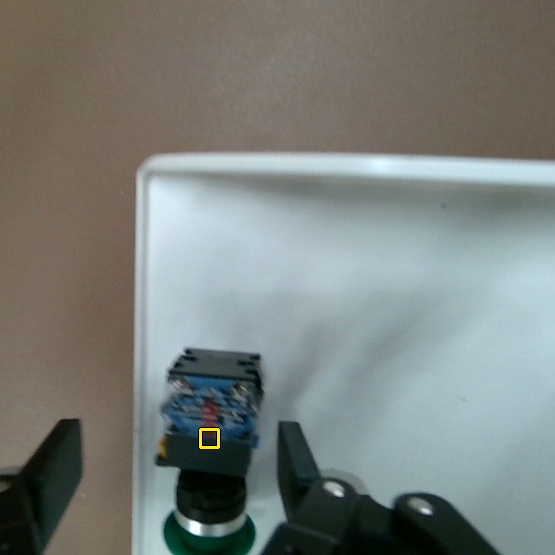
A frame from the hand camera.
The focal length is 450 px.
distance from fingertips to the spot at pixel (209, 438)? 1.2 cm
